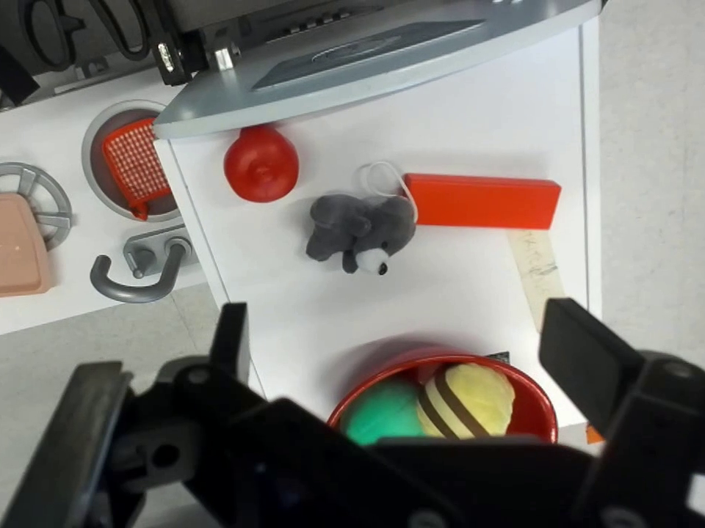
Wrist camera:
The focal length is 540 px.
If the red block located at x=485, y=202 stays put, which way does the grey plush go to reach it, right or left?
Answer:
right
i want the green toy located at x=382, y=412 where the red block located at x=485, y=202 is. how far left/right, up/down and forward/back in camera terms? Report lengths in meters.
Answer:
0.058 m right; 0.134 m up; 0.026 m back
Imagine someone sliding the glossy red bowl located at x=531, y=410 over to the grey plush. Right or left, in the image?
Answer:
left
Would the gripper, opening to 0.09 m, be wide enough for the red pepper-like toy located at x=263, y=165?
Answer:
yes
